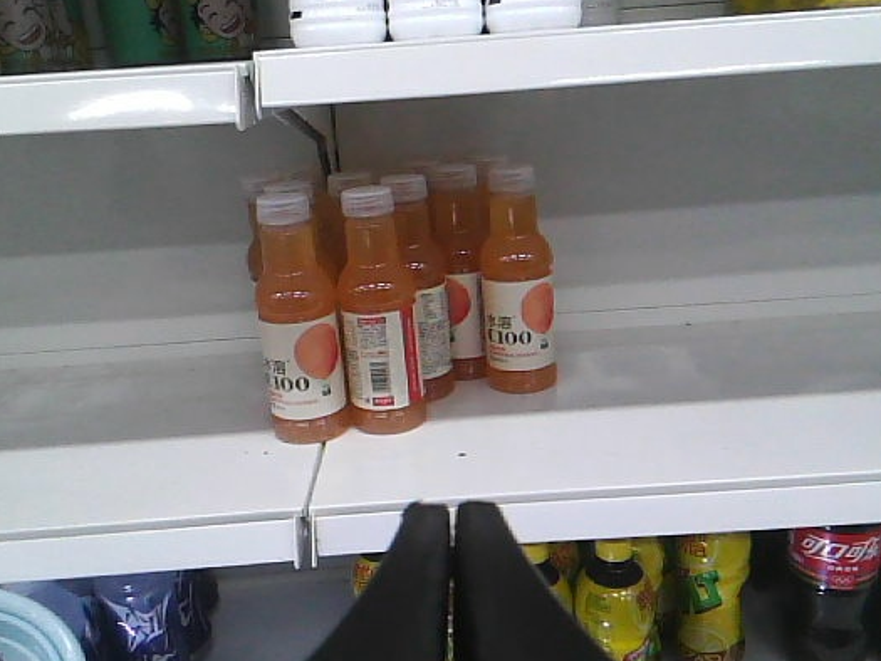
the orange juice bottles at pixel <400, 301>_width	6 cm
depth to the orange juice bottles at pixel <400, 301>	65 cm
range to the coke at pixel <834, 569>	75 cm
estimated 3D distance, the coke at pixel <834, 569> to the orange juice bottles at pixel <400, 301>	46 cm
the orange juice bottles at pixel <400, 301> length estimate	20 cm
